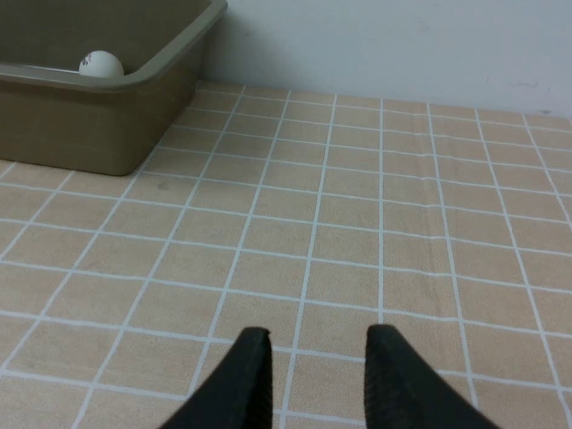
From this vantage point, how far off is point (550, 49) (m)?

Close to 0.527 m.

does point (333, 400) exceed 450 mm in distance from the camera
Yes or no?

no

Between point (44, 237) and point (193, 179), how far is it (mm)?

approx 117 mm

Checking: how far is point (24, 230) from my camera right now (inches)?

The camera is 14.6 in from point (24, 230).

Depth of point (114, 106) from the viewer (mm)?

Somewhere near 372 mm.

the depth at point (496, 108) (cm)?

56.9 cm from the camera.

